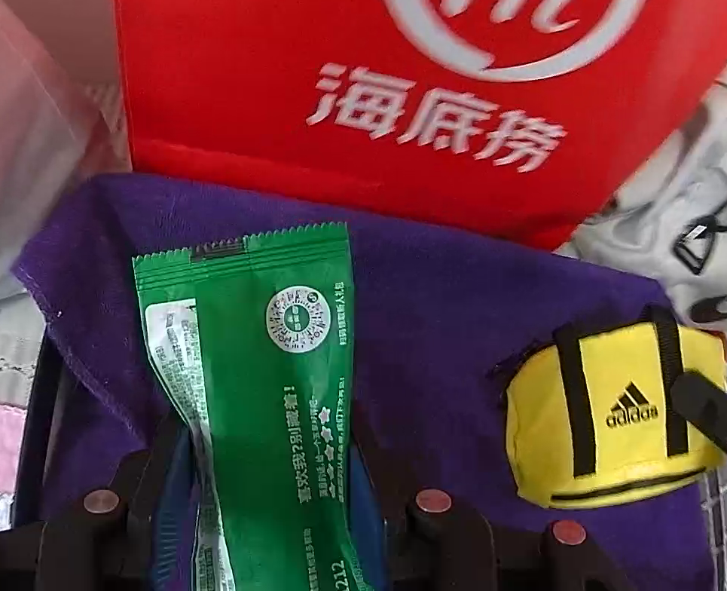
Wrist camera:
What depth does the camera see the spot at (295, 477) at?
100 mm
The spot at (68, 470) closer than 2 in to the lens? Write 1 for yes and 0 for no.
0
